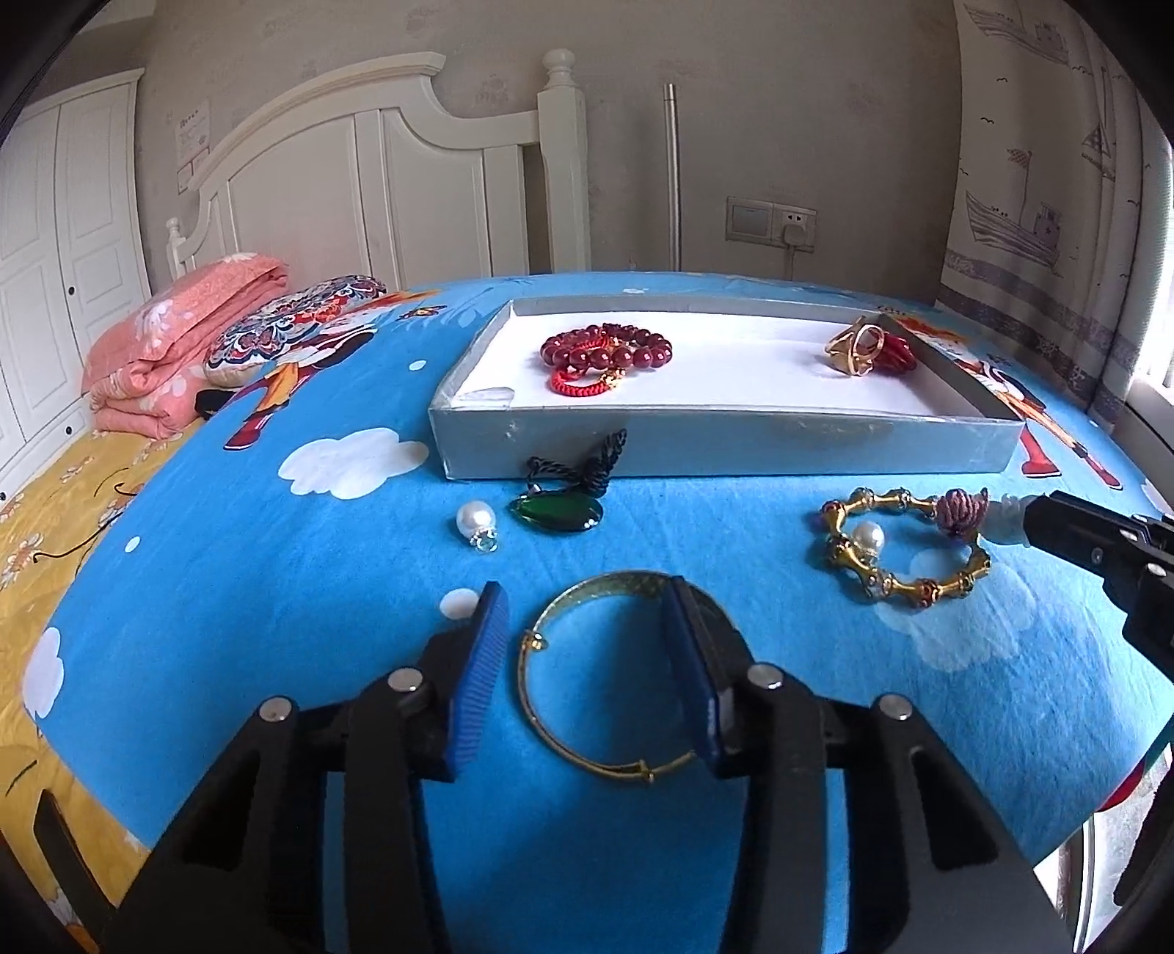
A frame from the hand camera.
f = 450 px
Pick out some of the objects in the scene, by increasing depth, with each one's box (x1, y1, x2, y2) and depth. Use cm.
purple hair tie: [935, 488, 989, 537]; 13.1 cm
gold beaded bracelet: [820, 487, 991, 608]; 13.1 cm
pearl earring: [850, 520, 885, 564]; 13.2 cm
gold bangle bracelet: [517, 571, 694, 784]; 13.8 cm
pearl earring: [456, 500, 497, 553]; 15.3 cm
green pendant: [508, 489, 603, 533]; 16.1 cm
red braided bracelet: [549, 369, 622, 397]; 24.1 cm
gold ring: [825, 317, 886, 376]; 24.3 cm
dark red bead bracelet: [540, 323, 672, 397]; 24.5 cm
patterned pillow: [205, 275, 387, 389]; 55.8 cm

